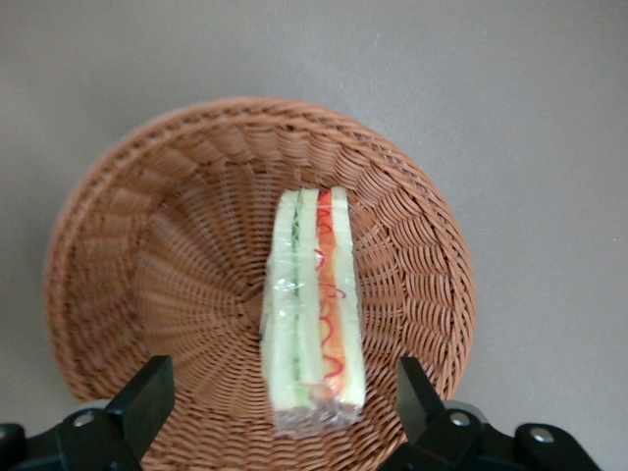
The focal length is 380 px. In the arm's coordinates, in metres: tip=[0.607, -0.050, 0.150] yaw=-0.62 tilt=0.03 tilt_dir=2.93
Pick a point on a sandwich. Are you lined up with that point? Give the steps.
Sandwich: at (314, 309)
Where the gripper would land: (295, 324)
Gap right in the image ≈ 0.011 m
Gap up in the image ≈ 0.005 m
Image right, in the arm's axes = (cos(yaw), sin(yaw)) = (cos(-0.62), sin(-0.62)) = (0.814, -0.581)
Image up, in the arm's axes = (-sin(yaw), cos(yaw)) = (0.581, 0.814)
Move = gap right × image right + gap up × image up = 0.011 × (0.814, -0.581) + 0.005 × (0.581, 0.814) = (0.012, -0.002) m
Target = tip + move = (0.607, -0.050) + (0.012, -0.002) = (0.619, -0.052) m
Length of the move = √(0.012² + (-0.002)²) = 0.012 m
Lined up (within 0.02 m)? 0.012 < 0.02, so yes
